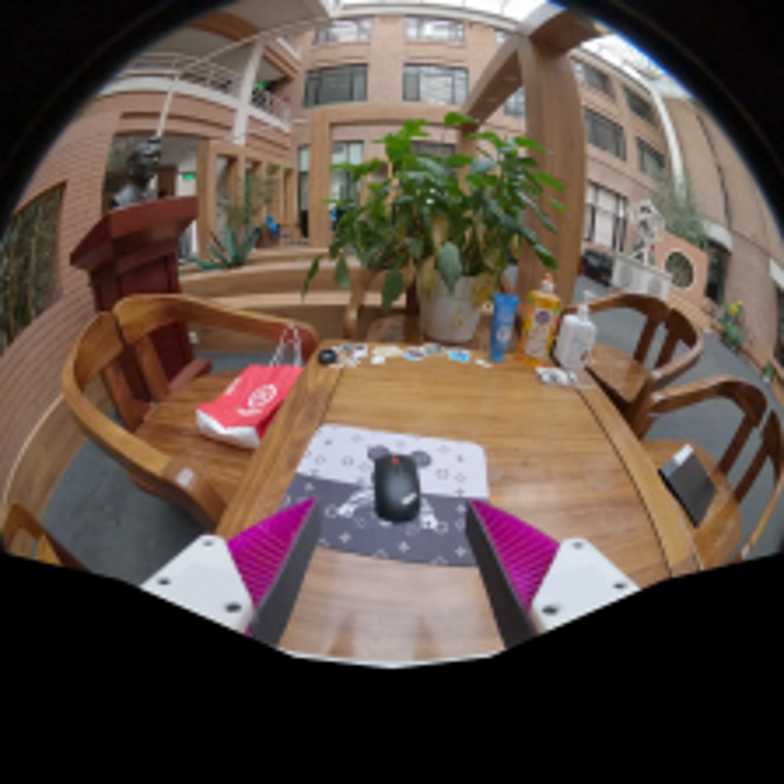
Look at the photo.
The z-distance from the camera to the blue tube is 62.7 cm.
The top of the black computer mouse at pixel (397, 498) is 2.9 cm above the tabletop.
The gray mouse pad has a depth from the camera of 39.8 cm.
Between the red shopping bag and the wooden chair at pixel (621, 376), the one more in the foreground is the red shopping bag.
